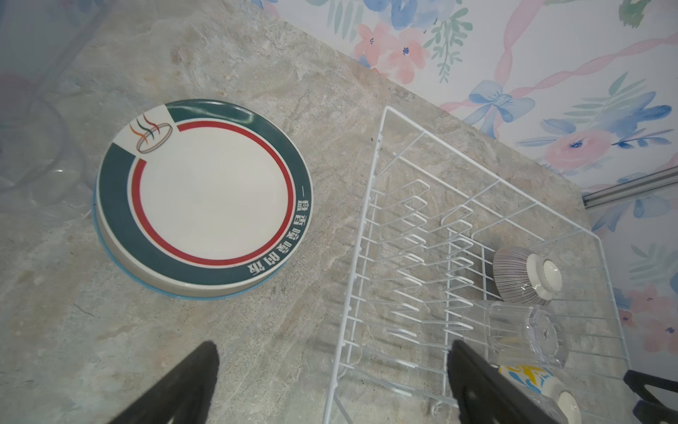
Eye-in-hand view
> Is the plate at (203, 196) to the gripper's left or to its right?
Left
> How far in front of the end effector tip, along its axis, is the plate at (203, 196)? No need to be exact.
~18cm
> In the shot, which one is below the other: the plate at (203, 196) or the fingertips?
The fingertips
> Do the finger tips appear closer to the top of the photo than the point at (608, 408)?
Yes
